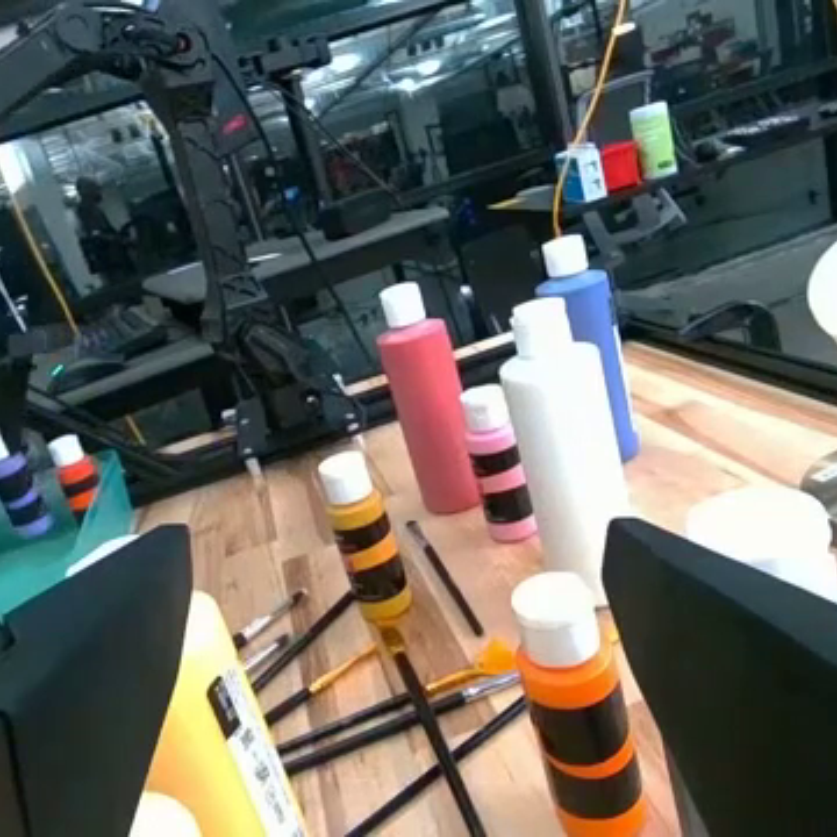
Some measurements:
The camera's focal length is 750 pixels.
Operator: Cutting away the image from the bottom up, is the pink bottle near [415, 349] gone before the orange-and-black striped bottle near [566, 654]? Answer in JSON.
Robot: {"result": "no"}
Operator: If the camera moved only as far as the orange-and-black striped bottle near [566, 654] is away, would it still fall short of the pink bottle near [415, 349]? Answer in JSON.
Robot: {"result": "yes"}
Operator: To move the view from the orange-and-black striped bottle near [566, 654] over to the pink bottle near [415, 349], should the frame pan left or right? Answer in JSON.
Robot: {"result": "left"}
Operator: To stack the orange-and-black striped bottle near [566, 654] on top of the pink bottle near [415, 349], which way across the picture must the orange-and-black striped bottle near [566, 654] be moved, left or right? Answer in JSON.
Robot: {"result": "left"}
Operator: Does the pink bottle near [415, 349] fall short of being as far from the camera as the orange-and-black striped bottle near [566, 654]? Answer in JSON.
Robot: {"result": "no"}
